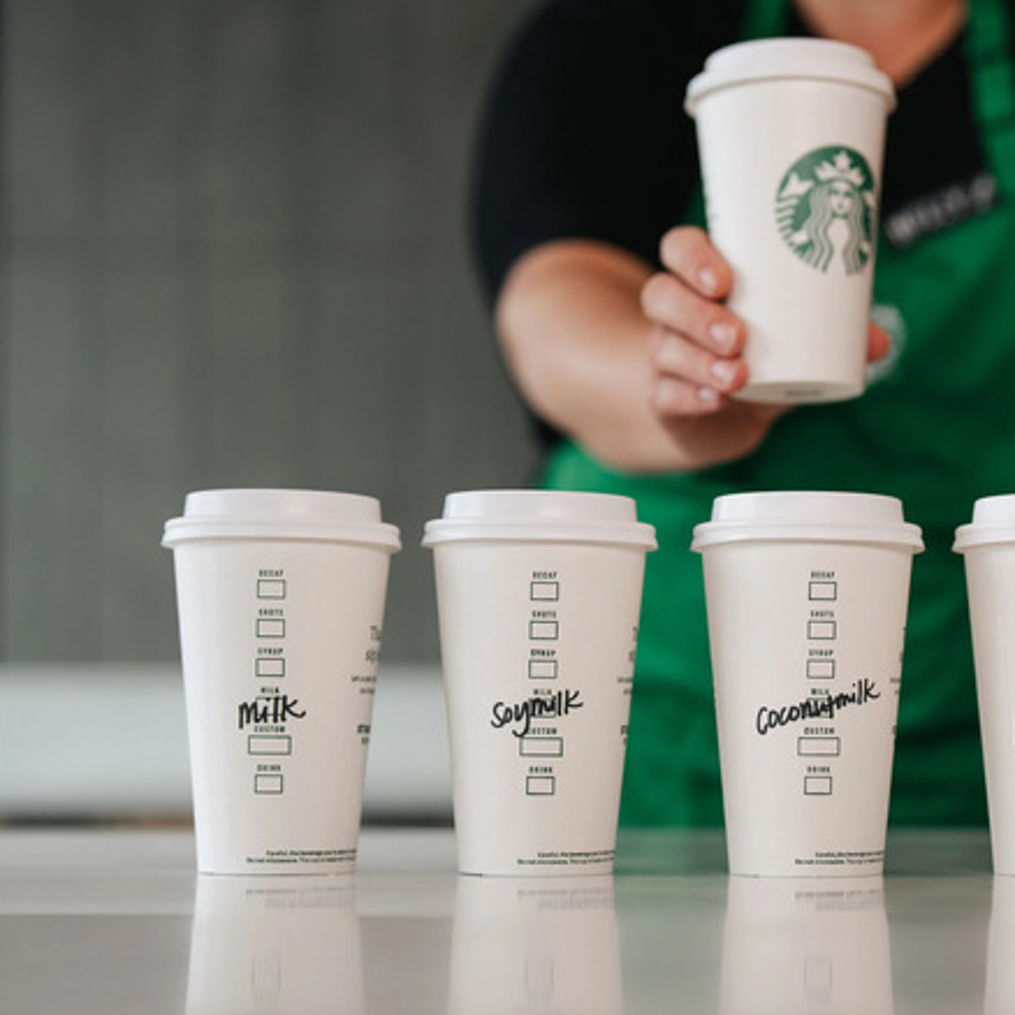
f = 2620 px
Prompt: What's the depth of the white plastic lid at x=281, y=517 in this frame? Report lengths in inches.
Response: 40.9 inches, roughly.

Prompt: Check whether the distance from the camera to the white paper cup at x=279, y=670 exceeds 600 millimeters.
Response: yes

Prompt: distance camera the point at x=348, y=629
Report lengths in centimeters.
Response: I'd say 105.0 centimeters.

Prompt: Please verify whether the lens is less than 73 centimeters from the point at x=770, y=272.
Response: no

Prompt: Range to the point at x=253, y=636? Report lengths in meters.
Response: It's about 1.038 meters away.

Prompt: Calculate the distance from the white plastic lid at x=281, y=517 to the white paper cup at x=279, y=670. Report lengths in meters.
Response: I get 0.061 meters.

